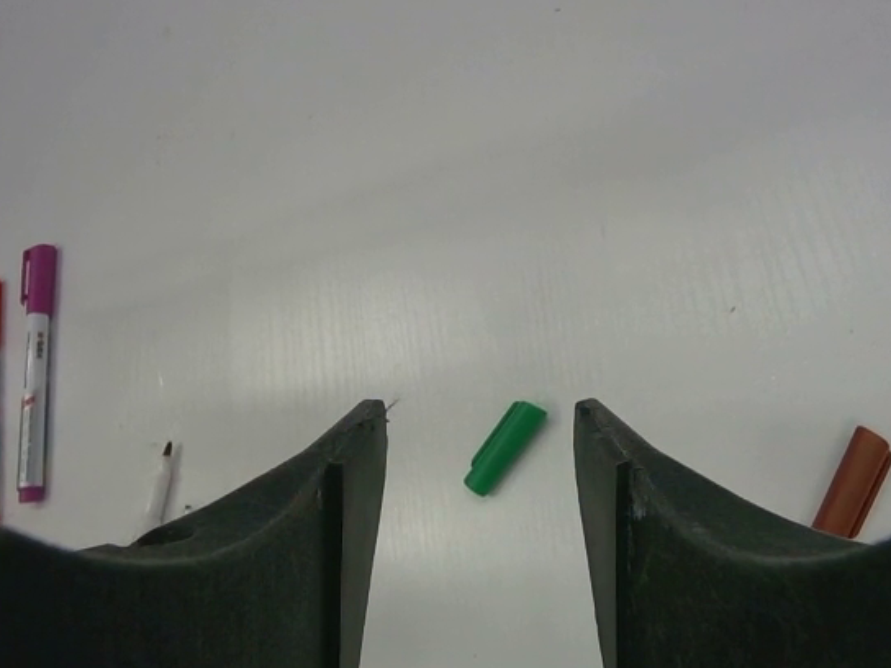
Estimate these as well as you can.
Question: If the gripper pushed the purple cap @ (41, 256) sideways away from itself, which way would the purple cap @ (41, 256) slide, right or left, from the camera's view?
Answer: Left.

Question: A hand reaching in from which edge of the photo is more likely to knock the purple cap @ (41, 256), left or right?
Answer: Left.

